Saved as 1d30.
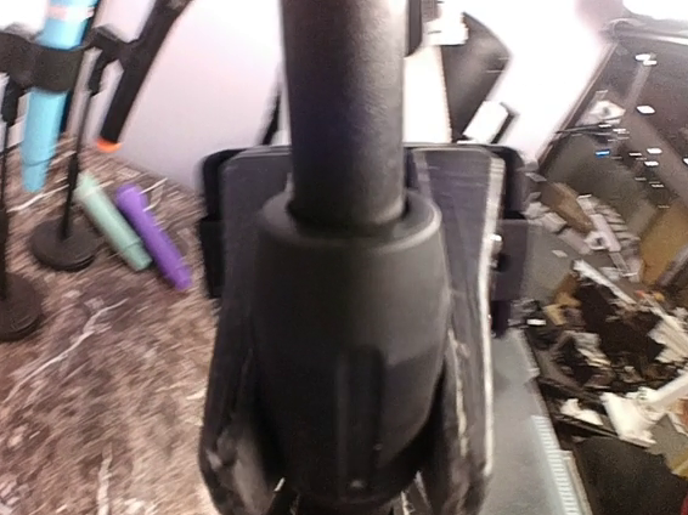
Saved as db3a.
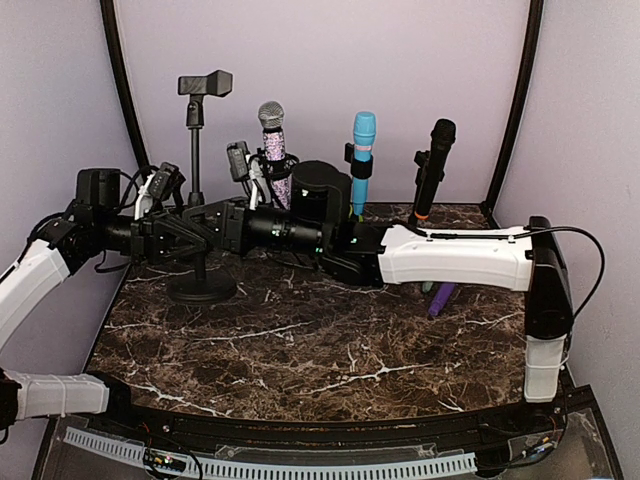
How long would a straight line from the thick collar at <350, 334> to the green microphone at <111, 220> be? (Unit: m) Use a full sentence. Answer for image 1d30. The Euclidean distance from the thick collar at <350, 334> to the green microphone at <111, 220> measures 0.640 metres.
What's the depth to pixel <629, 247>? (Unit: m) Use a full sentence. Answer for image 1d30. Pixel <629, 247> appears at a camera distance of 0.745 metres.
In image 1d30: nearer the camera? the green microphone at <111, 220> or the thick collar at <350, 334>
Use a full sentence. Between the green microphone at <111, 220> and the thick collar at <350, 334>, the one closer to the camera is the thick collar.
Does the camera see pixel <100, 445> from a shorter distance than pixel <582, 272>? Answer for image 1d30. yes
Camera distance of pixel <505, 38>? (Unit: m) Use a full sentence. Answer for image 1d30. Along the camera's viewing axis, pixel <505, 38> is 0.698 metres out.
